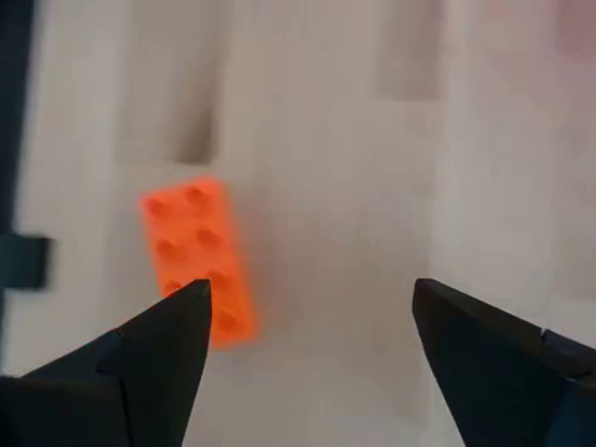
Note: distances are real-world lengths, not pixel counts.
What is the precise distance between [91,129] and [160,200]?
6.4cm

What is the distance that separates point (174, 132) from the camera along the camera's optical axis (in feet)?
0.596

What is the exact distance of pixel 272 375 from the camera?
170 mm

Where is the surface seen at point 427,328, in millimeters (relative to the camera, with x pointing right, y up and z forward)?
(32, -26, 100)

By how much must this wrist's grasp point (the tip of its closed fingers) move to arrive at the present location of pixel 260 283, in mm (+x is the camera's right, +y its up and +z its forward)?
(-21, -7, 64)

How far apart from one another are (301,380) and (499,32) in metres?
0.167

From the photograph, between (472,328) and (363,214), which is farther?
(363,214)

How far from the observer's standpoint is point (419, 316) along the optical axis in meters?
0.106

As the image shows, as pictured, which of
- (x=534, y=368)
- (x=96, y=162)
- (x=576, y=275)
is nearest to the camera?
(x=534, y=368)

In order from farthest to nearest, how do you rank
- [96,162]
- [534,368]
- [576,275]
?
[96,162] > [576,275] > [534,368]

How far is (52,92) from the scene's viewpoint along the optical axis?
0.620ft

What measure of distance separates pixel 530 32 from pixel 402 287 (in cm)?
11.8

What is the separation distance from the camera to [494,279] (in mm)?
165

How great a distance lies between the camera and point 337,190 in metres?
0.173

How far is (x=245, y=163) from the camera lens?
0.178 m

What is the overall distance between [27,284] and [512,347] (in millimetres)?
197

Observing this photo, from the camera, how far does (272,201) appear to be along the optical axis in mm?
175

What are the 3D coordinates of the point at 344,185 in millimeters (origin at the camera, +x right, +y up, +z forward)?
(20, 16, 173)

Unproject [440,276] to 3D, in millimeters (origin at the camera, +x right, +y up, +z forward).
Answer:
(58, -21, 167)

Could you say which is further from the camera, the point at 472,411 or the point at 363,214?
the point at 363,214

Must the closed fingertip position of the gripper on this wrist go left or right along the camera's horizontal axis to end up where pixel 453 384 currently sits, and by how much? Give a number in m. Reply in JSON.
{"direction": "right", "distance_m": 0.030}

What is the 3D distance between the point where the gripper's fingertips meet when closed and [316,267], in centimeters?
6.2

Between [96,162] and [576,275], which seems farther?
[96,162]

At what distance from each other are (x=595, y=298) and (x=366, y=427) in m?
0.103

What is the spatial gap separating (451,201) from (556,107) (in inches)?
2.22

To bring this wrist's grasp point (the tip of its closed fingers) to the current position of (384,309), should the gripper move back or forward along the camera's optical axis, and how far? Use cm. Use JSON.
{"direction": "forward", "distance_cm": 5.8}

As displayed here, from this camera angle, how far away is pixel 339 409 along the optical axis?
166mm
